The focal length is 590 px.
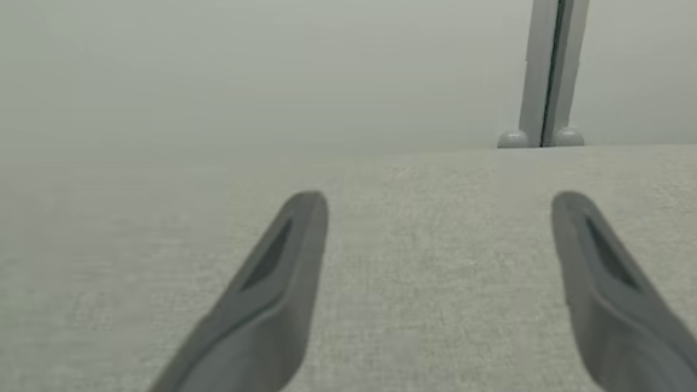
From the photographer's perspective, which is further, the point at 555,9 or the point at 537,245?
the point at 555,9

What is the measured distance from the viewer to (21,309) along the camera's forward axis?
289mm

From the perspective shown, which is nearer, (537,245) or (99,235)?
(537,245)

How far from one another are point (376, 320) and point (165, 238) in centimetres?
13.1

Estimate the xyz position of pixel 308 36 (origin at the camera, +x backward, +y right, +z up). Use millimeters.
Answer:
(-643, -40, 171)

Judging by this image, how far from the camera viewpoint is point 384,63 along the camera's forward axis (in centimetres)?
65.7

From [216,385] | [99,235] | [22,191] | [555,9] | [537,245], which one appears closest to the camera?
[216,385]

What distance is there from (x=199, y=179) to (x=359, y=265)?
0.15m

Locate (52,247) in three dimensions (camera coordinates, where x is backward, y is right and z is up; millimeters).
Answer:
(-334, -149, -25)

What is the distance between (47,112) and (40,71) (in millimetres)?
47

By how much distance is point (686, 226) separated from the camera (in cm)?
29.3

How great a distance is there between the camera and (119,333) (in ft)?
0.88

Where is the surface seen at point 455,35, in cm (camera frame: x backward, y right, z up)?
(-63.7, 11.8, 17.8)

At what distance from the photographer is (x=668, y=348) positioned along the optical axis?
0.07 m

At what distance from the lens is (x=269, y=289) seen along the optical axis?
8.6 cm

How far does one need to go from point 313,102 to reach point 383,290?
440mm

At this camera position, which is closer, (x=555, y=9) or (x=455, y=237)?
(x=455, y=237)

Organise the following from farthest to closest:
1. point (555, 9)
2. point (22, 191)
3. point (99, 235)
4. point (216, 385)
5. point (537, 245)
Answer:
point (555, 9), point (22, 191), point (99, 235), point (537, 245), point (216, 385)

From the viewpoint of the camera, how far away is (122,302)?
0.29 metres

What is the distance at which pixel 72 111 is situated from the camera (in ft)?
2.29

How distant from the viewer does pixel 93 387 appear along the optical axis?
0.24 m

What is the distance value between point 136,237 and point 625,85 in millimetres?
573

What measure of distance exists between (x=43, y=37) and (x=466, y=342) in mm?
588
